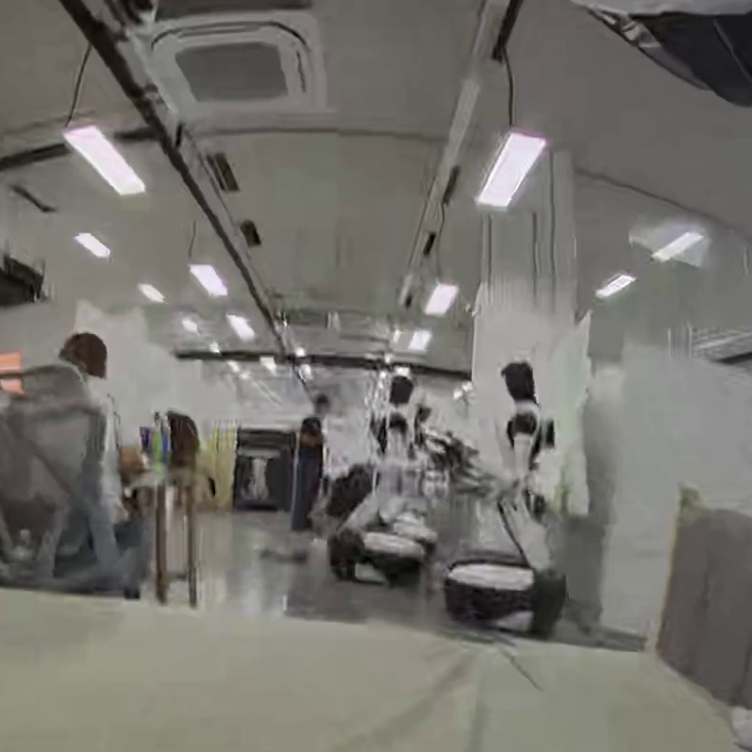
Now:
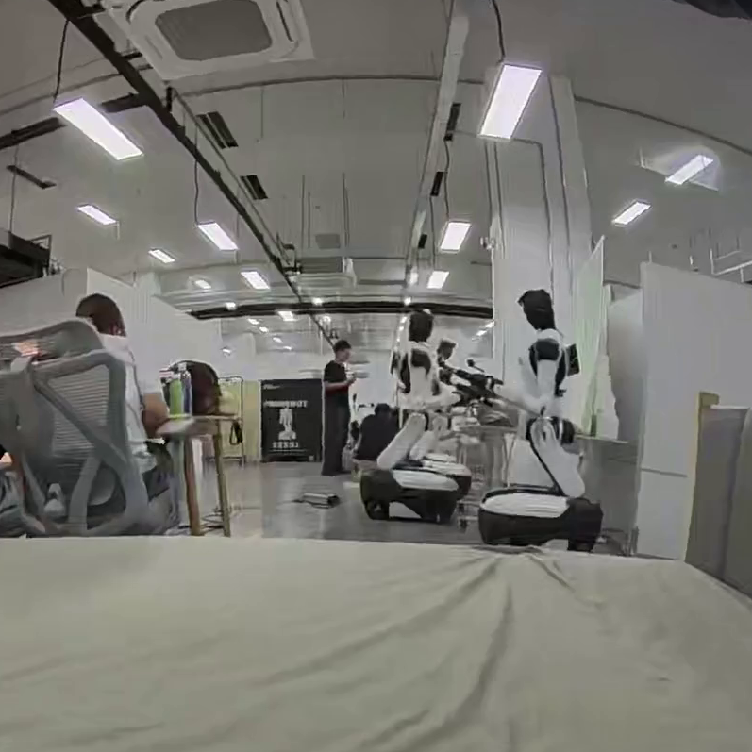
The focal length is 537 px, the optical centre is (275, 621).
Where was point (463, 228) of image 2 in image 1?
[451, 292]
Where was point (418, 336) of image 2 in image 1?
[398, 398]
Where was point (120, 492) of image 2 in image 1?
[90, 544]
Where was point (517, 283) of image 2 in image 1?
[499, 351]
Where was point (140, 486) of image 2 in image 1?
[110, 540]
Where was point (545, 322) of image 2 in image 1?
[525, 394]
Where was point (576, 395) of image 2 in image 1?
[550, 470]
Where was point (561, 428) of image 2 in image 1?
[533, 502]
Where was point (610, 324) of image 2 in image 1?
[589, 399]
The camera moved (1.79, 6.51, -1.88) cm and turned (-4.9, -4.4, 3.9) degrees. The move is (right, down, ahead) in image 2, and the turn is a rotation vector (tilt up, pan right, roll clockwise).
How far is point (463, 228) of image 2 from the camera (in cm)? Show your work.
Match in image 1: (451, 292)
Lens distortion: too large to triangulate
Estimated depth ≈ 538.0 cm
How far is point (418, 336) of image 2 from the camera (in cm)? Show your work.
Match in image 1: (398, 398)
Lens distortion: too large to triangulate
Estimated depth ≈ 340.7 cm
